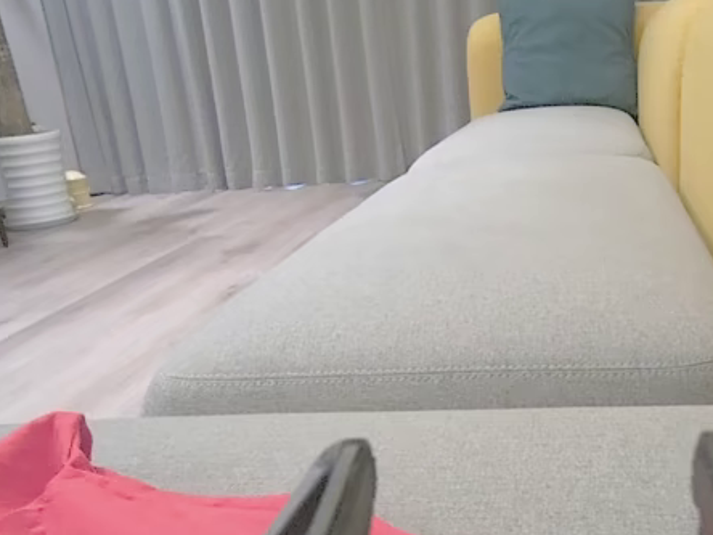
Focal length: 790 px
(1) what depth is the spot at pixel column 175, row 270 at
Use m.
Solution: 2.625
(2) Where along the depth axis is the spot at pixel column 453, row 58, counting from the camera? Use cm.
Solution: 375.2
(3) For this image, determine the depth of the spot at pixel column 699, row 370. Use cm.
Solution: 59.9
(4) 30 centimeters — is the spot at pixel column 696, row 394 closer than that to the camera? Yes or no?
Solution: No.
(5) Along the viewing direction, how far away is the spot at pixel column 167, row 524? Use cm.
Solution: 29.3
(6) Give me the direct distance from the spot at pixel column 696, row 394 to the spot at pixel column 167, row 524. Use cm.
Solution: 45.0
